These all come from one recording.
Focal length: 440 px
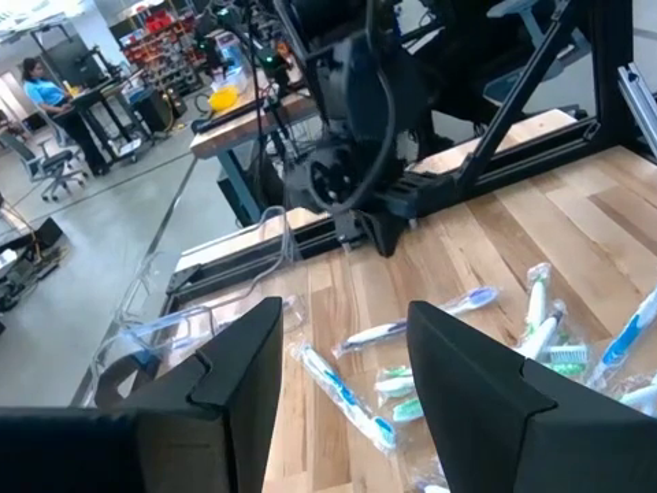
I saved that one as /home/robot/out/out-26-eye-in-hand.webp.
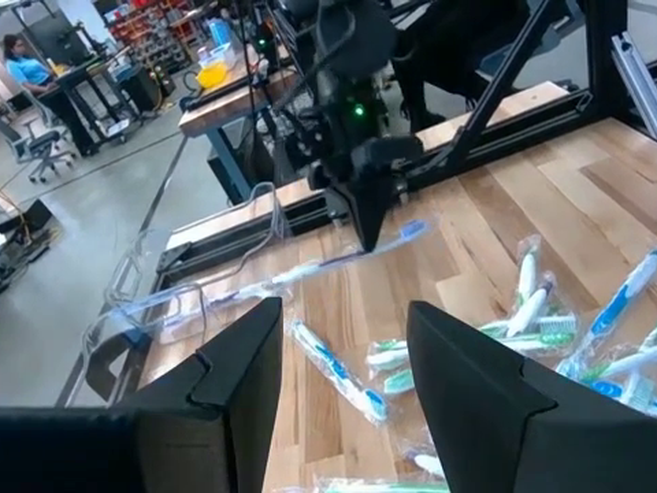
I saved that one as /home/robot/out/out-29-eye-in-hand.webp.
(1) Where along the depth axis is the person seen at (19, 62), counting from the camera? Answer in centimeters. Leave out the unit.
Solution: 482.4
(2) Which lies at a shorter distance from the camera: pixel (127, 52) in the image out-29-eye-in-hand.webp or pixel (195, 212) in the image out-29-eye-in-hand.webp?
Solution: pixel (195, 212) in the image out-29-eye-in-hand.webp
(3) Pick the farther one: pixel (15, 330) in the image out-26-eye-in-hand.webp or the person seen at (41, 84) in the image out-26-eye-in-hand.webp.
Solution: person seen at (41, 84) in the image out-26-eye-in-hand.webp
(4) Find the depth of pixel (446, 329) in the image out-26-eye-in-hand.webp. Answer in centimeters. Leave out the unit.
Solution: 8.8
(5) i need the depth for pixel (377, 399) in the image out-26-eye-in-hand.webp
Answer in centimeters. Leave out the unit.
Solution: 46.1
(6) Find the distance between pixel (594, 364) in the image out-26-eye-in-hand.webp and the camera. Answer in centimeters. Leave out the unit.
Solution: 39.9
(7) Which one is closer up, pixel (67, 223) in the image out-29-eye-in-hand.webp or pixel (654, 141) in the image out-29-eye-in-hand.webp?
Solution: pixel (654, 141) in the image out-29-eye-in-hand.webp
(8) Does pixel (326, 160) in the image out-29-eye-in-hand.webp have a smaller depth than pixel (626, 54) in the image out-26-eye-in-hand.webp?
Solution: yep
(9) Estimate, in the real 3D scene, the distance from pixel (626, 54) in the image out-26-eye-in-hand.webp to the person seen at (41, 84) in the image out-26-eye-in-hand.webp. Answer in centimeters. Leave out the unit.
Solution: 598.5
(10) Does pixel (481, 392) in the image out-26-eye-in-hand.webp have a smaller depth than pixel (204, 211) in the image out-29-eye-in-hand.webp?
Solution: yep
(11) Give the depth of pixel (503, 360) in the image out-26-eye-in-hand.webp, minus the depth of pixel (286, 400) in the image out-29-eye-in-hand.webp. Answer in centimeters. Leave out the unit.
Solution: -40.1
